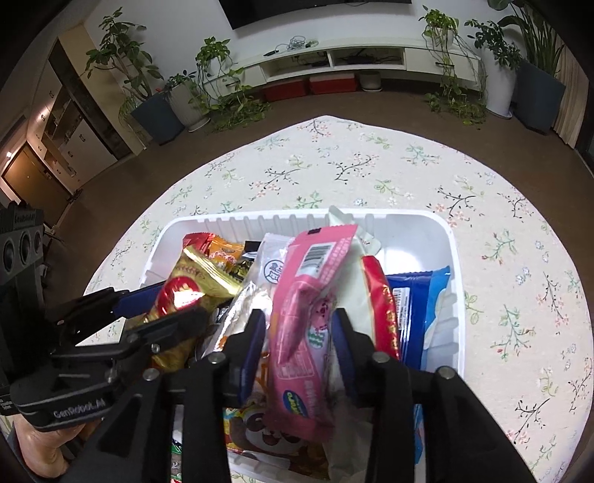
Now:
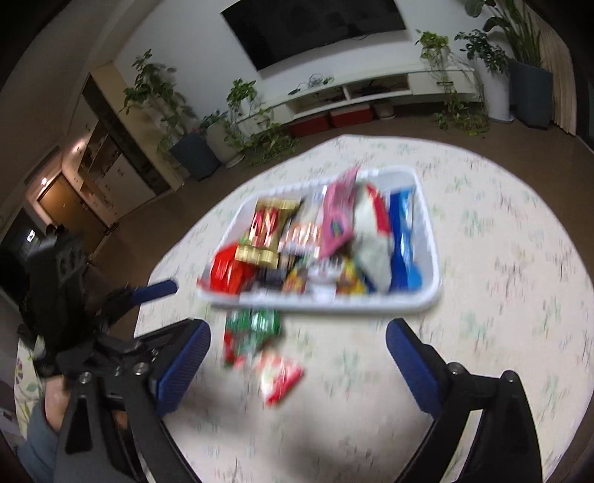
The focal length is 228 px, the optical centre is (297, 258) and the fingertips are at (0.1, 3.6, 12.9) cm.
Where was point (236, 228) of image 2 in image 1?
[153, 274]
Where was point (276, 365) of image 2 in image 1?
out of view
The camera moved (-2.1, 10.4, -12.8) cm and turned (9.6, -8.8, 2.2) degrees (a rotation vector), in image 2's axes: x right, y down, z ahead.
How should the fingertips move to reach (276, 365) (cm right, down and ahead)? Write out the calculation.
In image 1: out of view, so can't triangulate
Depth by eye ~ 18.6 cm
Right of the camera ~ -1.9 cm
Down from the camera ~ 9.5 cm
From the fingertips = (right, down, depth) - fingertips = (-1.9, 9.5, 18.6) - (0.1, 3.6, 12.9) = (-2.0, 5.9, 5.7) cm
Is that point where the fingertips would close? no
